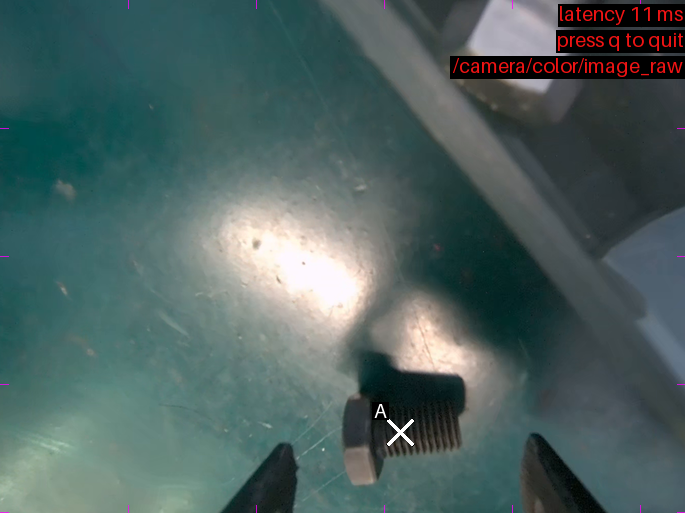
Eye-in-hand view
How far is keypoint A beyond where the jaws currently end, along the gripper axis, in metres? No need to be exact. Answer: 0.01 metres.
